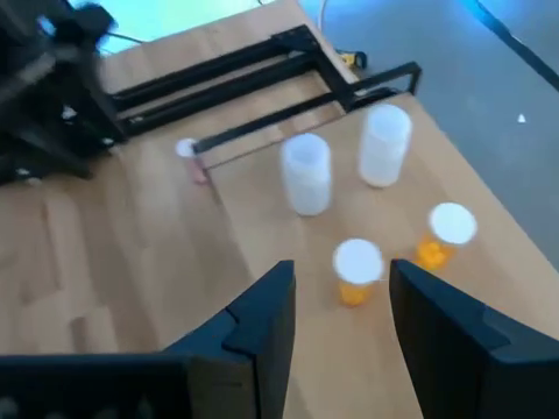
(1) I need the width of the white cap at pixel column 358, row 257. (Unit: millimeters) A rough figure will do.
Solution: About 27 mm
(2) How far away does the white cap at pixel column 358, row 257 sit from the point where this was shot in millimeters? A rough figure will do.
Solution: About 211 mm
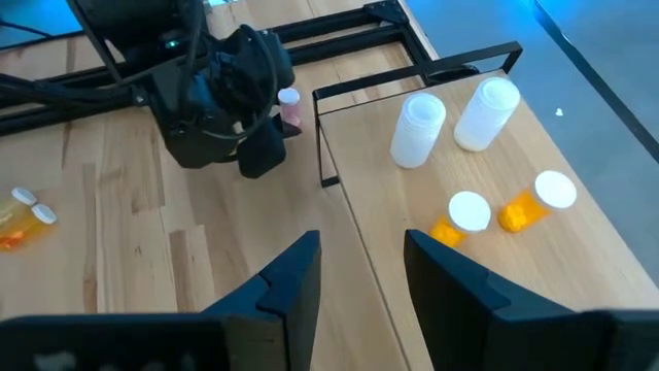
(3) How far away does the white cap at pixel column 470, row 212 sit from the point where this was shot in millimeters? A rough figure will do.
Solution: About 209 mm
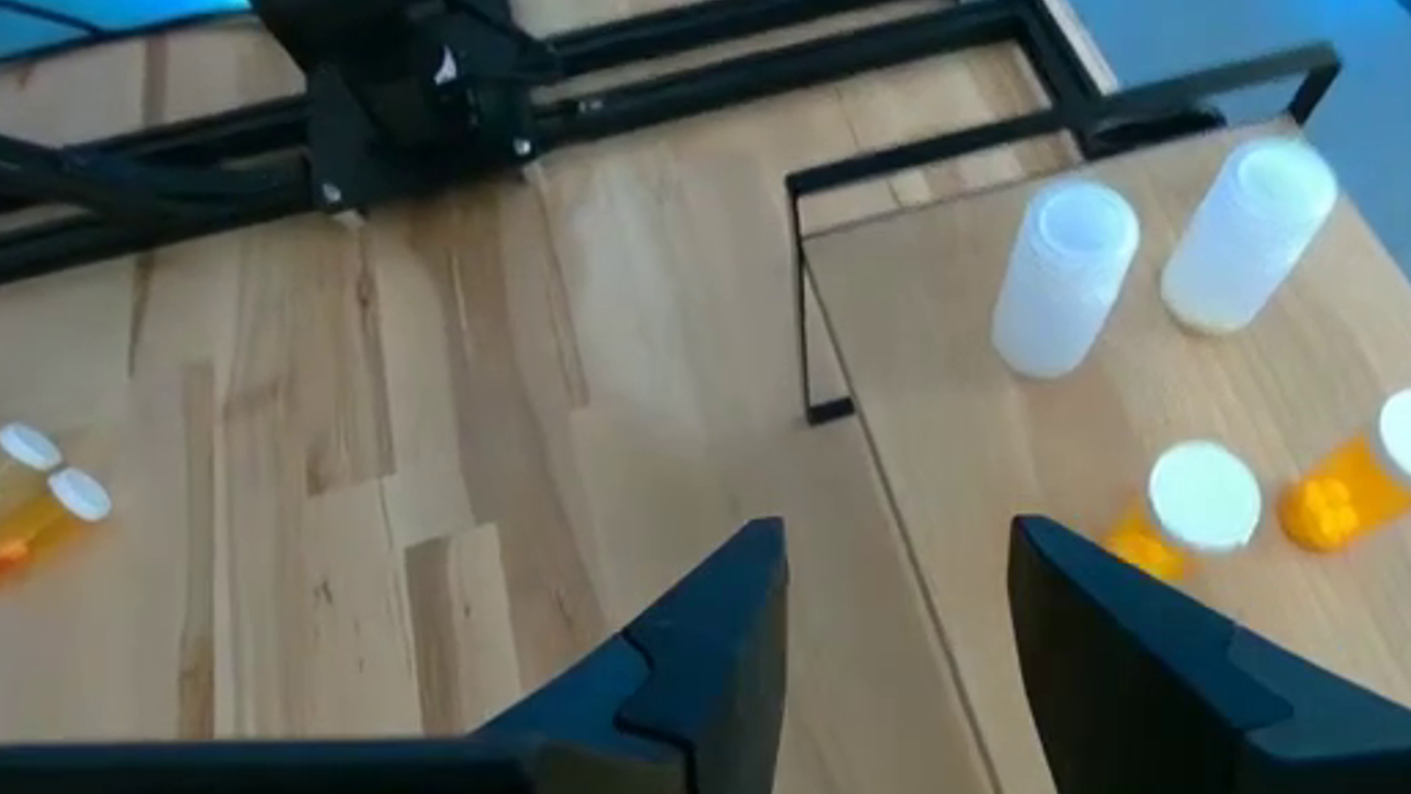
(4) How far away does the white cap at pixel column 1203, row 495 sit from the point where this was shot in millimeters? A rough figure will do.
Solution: About 210 mm
